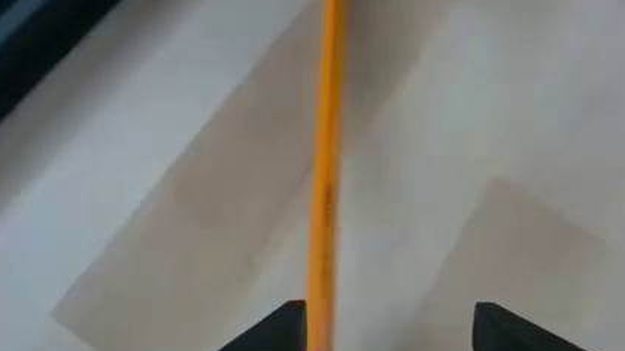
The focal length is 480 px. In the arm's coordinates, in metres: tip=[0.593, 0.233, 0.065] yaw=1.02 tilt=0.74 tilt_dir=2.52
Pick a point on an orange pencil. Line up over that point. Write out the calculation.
Orange pencil: at (325, 188)
Spot straight below the gripper: (376, 345)
Offset right in the image: about -0.015 m
Offset up in the image: about 0.046 m
Image right, in the arm's axes = (cos(yaw), sin(yaw)) = (cos(1.02), sin(1.02)) = (0.523, 0.852)
Image up, in the arm's axes = (-sin(yaw), cos(yaw)) = (-0.852, 0.523)
Move = offset right * image right + offset up * image up = -0.015 * (0.523, 0.852) + 0.046 * (-0.852, 0.523) = (-0.047, 0.011) m
New position = tip + move = (0.593, 0.233) + (-0.047, 0.011) = (0.546, 0.244) m
Length of the move = sqrt((-0.047)^2 + 0.011^2) = 0.048 m
Lined up before the move (within 0.02 m)? 0.048 >= 0.02, so no
